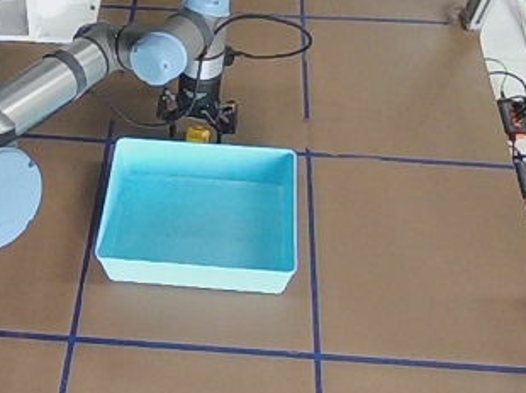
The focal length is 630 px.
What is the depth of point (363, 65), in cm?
138.1
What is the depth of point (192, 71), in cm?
105.9
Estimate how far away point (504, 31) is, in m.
1.587
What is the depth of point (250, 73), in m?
1.356
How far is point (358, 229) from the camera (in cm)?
114.2
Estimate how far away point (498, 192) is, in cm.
118.6
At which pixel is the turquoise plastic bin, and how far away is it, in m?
(207, 215), 1.149 m
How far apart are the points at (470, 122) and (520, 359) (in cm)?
49.1
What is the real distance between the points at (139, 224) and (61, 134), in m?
0.268
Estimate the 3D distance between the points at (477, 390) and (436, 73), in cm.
67.8
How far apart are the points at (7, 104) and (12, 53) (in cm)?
58.0
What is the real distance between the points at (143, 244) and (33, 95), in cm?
36.2
